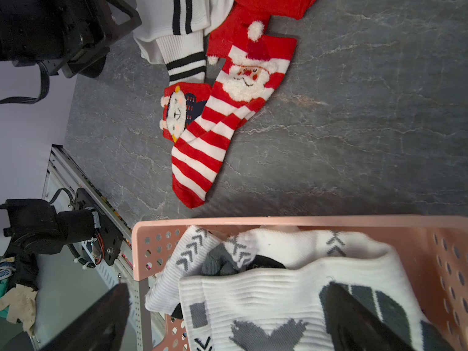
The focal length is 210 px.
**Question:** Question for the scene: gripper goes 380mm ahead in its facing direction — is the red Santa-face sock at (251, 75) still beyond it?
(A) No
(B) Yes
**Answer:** A

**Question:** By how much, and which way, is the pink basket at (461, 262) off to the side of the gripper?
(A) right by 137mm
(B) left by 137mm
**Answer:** A

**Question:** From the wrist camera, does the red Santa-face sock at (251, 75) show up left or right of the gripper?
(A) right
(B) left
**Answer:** A

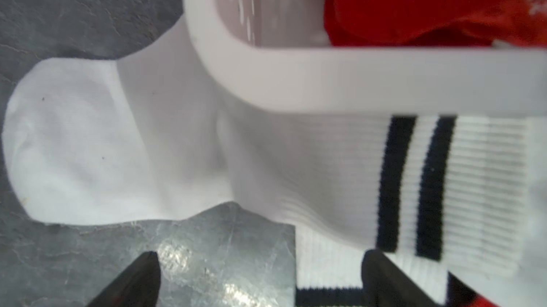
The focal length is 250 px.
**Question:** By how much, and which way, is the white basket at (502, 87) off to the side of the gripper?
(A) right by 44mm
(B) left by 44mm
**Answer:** A

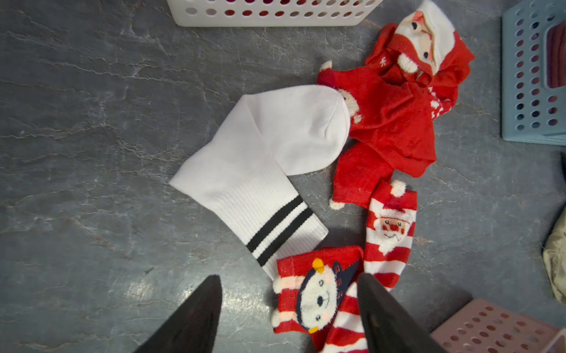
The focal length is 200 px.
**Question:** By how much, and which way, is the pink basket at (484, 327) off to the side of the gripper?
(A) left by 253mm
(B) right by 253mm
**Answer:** B

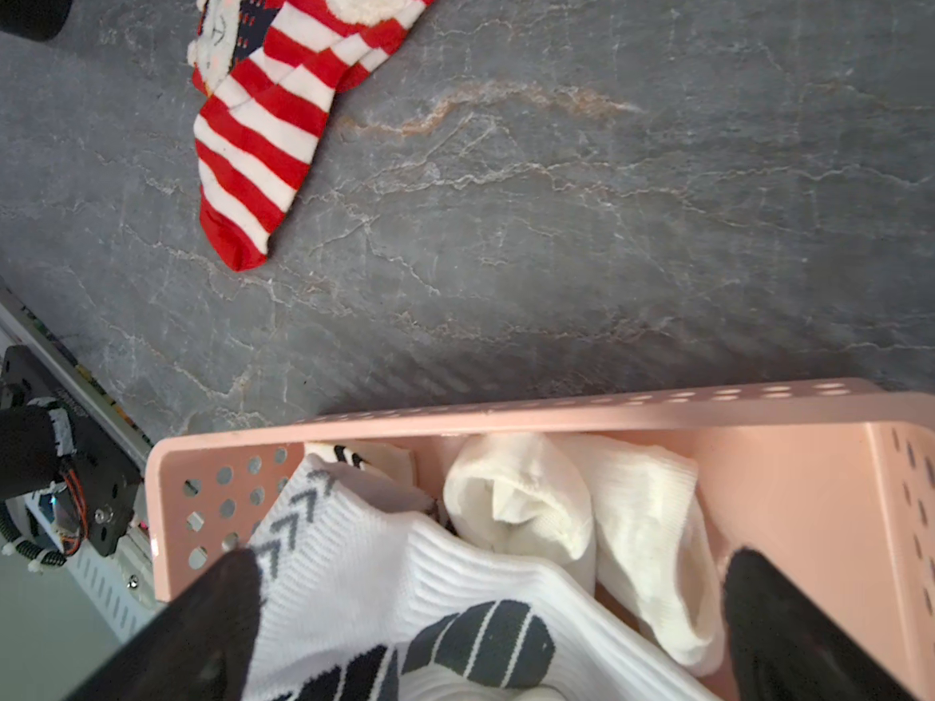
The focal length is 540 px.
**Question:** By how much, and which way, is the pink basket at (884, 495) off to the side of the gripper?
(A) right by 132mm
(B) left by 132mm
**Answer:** A

